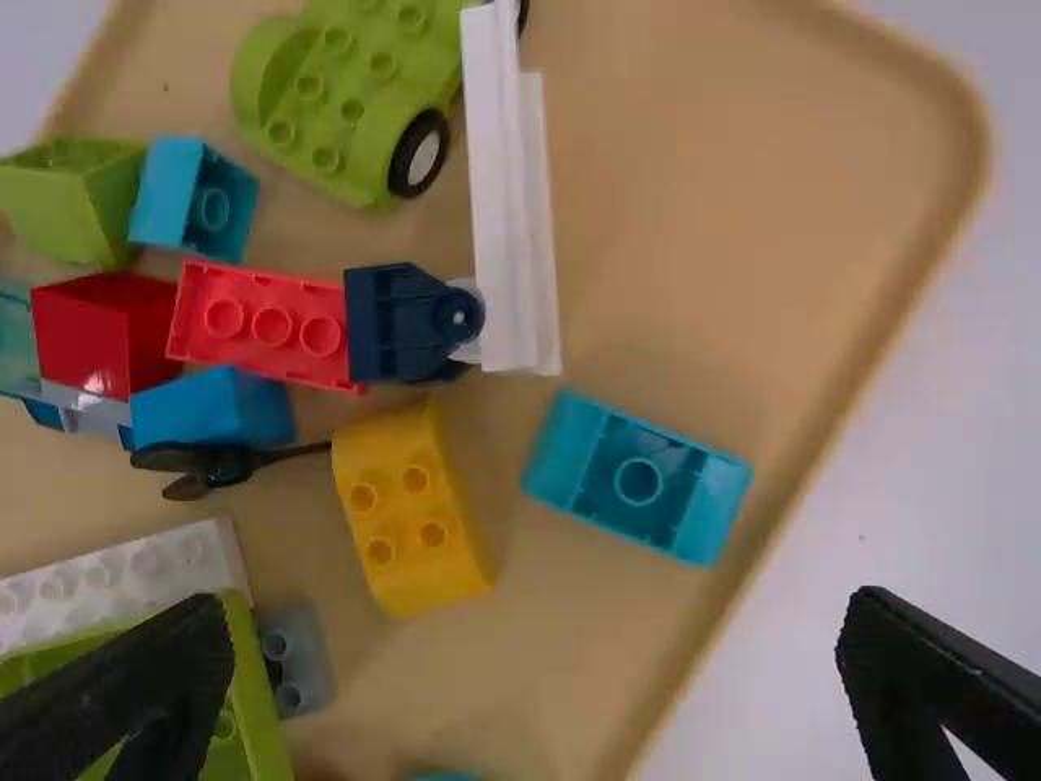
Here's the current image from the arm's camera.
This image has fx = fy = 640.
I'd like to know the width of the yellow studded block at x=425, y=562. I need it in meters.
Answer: 0.033 m or so.
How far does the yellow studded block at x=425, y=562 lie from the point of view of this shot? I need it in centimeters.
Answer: Estimated at 18.1 cm.
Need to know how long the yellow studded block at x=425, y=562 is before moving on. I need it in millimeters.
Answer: My estimate is 60 mm.
